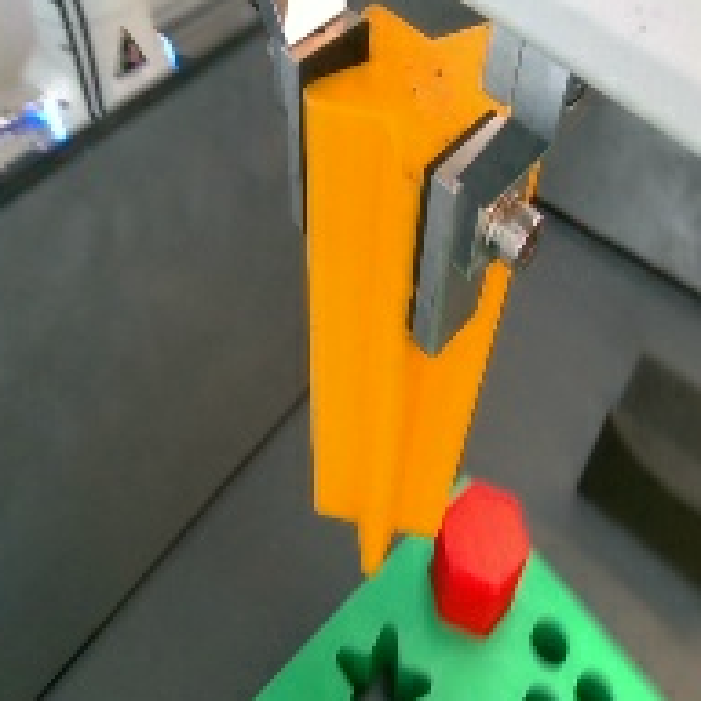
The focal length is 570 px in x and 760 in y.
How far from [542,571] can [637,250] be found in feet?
1.077

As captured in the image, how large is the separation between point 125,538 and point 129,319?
11.7 cm

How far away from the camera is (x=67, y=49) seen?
546 millimetres

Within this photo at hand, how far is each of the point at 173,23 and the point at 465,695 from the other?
89.1cm

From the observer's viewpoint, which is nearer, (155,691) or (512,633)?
(512,633)

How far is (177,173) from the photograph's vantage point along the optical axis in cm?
43.5

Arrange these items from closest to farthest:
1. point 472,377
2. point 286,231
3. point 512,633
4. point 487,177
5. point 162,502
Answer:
point 487,177, point 472,377, point 512,633, point 162,502, point 286,231

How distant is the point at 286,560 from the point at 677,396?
1.069 ft

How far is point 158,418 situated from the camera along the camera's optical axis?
41.7cm

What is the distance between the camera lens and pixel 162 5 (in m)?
0.961

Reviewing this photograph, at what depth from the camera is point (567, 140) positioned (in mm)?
614

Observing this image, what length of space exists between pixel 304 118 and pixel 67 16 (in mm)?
503

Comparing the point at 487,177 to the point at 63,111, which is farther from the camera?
the point at 63,111

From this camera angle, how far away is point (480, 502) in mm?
328

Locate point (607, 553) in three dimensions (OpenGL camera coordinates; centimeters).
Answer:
(19.1, -11.3, -42.0)

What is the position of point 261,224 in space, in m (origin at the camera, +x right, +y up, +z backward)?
(-0.074, 0.078, -0.473)

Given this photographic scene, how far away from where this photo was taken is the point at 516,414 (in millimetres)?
486

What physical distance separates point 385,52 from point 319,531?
329mm

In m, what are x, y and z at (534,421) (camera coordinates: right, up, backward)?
(0.155, -0.045, -0.482)

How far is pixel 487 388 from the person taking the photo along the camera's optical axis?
0.500 m

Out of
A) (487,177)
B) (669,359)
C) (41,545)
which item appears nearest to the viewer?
(487,177)

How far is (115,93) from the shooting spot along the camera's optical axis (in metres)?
0.566

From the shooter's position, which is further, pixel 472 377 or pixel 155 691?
pixel 155 691
